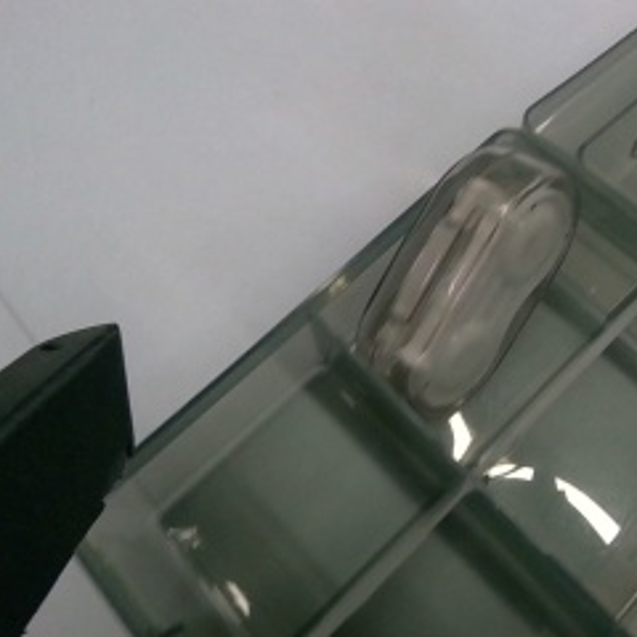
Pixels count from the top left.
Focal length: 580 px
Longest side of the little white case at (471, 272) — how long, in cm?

Roughly 6 cm at its longest.

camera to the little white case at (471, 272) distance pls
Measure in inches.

The little white case at (471, 272) sits about 5 in away.

